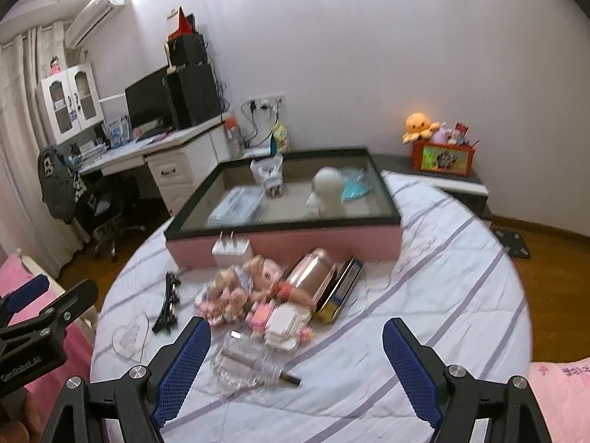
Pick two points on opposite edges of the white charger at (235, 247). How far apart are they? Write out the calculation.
Real size ≈ 4.3 cm
Edges: (211, 251), (251, 246)
Size in pixels = √((251 − 211)² + (251 − 246)²) = 40 px
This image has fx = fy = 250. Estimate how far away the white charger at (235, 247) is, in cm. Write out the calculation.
Depth = focal length × real size / size in pixels = 250 × 4.3 / 40 = 26.9 cm
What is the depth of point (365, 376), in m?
0.177
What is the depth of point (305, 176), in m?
0.444
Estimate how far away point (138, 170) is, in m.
1.884
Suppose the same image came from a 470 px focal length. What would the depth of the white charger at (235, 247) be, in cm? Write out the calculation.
Depth = focal length × real size / size in pixels = 470 × 4.3 / 40 = 50.5 cm
